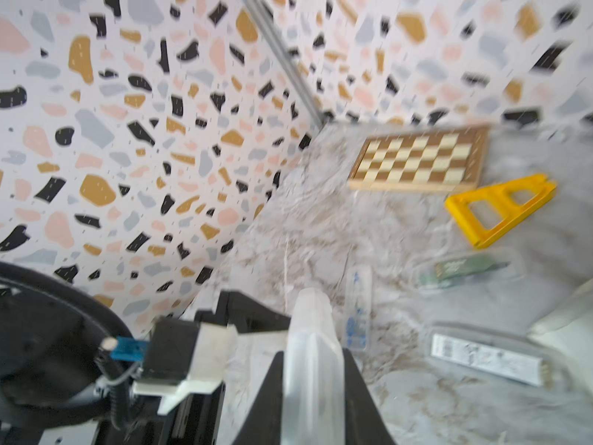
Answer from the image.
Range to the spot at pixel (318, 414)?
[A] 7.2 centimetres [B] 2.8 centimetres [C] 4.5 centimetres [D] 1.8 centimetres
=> A
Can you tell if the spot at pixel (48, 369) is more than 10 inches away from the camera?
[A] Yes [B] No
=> B
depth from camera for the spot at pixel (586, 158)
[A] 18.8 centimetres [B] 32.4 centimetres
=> B
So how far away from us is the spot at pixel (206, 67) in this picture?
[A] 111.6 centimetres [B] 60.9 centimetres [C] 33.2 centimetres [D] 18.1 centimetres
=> B
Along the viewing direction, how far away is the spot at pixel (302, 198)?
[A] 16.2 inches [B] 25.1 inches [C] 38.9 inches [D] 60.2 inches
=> B
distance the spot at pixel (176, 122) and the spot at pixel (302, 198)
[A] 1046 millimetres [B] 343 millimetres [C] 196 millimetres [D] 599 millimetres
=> B
